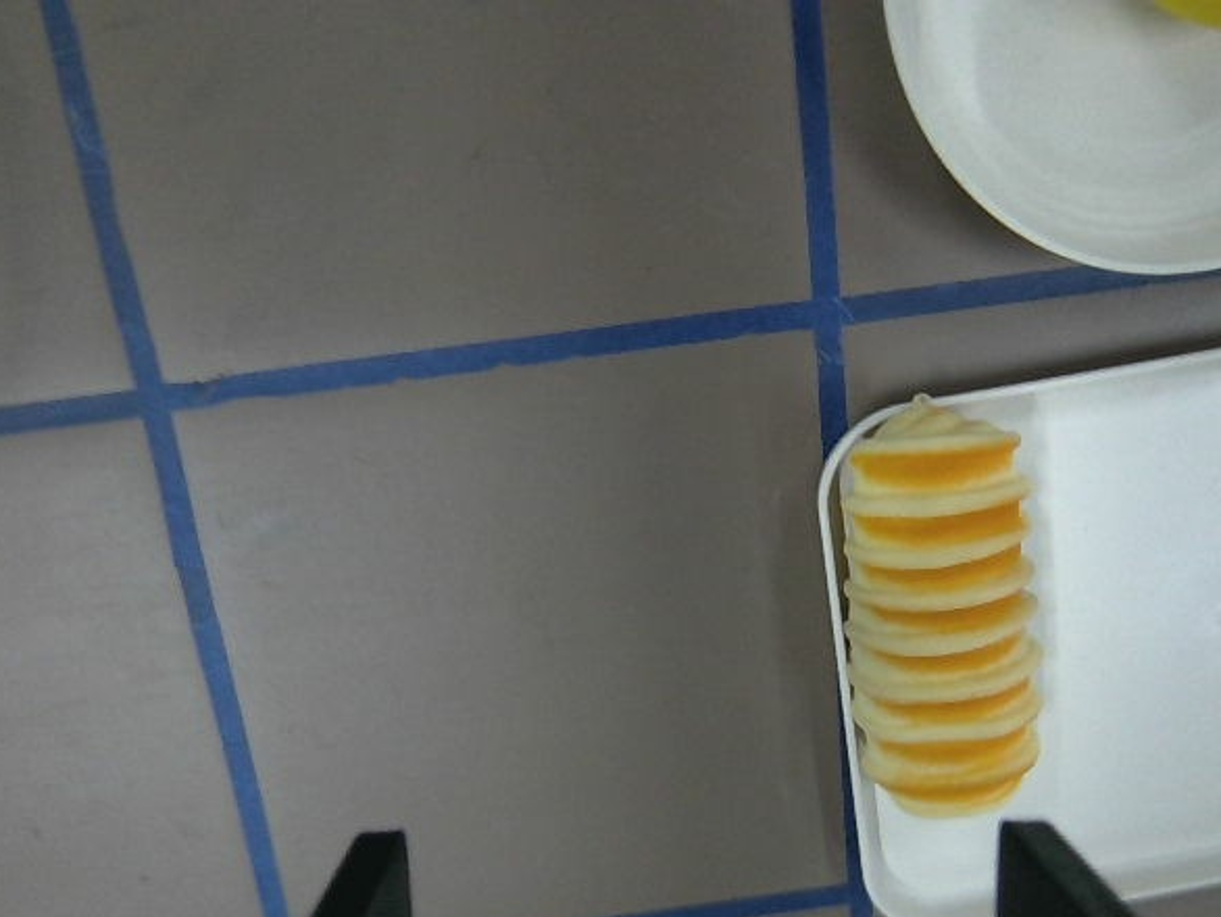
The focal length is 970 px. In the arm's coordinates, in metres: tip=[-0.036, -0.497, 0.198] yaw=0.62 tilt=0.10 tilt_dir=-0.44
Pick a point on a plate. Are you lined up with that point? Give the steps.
Plate: pixel (1113, 126)
Going straight down, the gripper lands at: (632, 550)
Offset right in the picture ≈ 0.166 m
Offset up in the picture ≈ 0.145 m
Picture right, in the arm's axes = (cos(yaw), sin(yaw)) = (cos(0.62), sin(0.62)) = (0.814, 0.581)
Picture up, in the arm's axes = (-sin(yaw), cos(yaw)) = (-0.581, 0.814)
Move = offset right × picture right + offset up × picture up = 0.166 × (0.814, 0.581) + 0.145 × (-0.581, 0.814) = (0.051, 0.214) m
Goal = tip + move = (-0.036, -0.497) + (0.051, 0.214) = (0.015, -0.283) m
Length of the move = √(0.051² + 0.214²) = 0.220 m
Lined up (within 0.02 m)? 0.220 ≥ 0.02, so no
